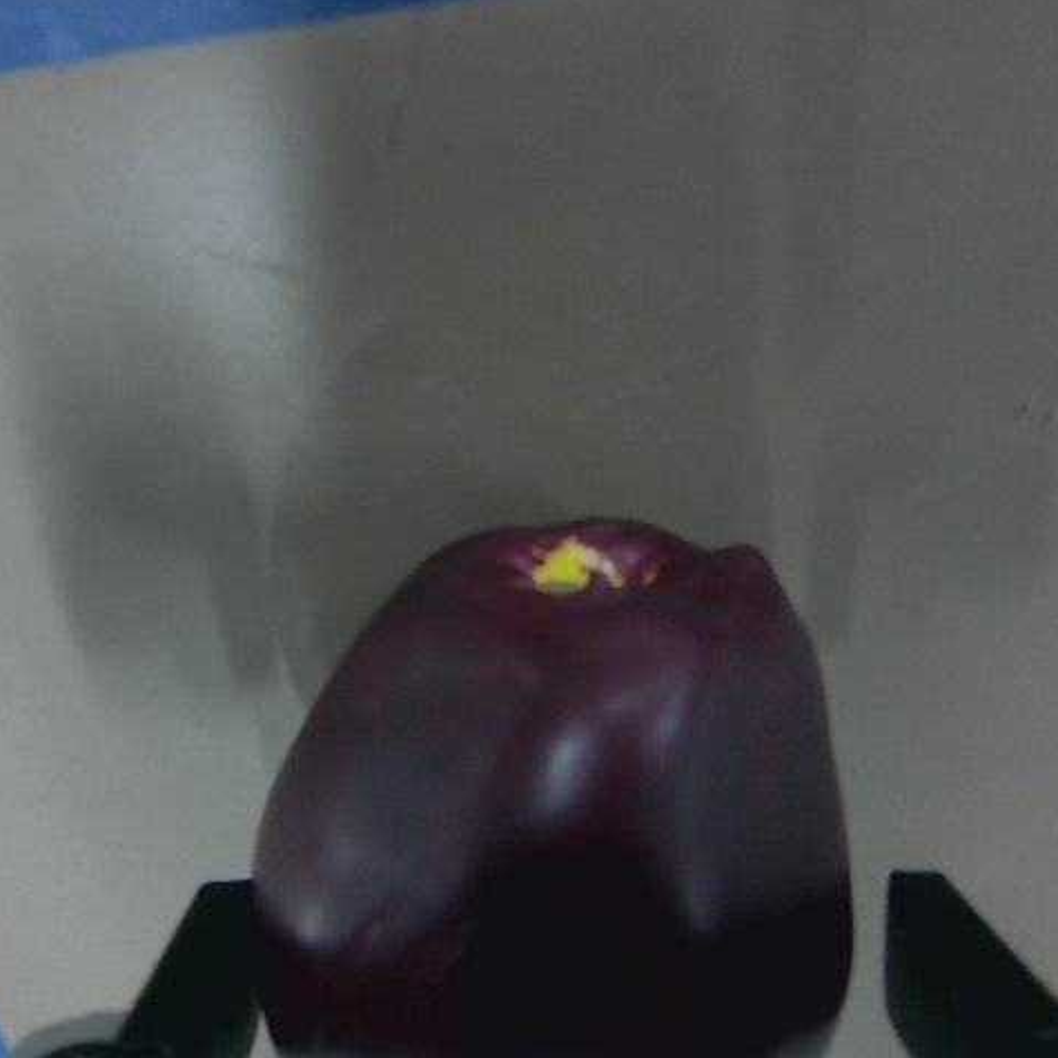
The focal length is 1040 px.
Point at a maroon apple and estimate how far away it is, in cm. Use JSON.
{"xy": [555, 829], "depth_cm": 12.9}
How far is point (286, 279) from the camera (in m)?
0.145
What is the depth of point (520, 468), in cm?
16.0
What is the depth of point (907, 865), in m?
0.203
